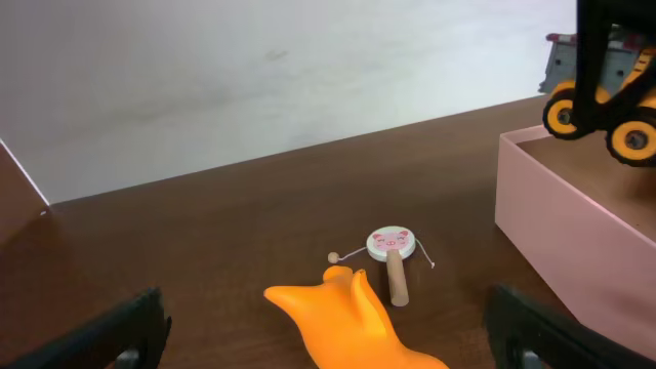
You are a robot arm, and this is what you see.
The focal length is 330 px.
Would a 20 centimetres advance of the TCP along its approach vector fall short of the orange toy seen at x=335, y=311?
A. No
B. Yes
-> A
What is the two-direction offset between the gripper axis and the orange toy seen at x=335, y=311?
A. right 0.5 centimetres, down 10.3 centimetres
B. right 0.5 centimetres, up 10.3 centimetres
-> A
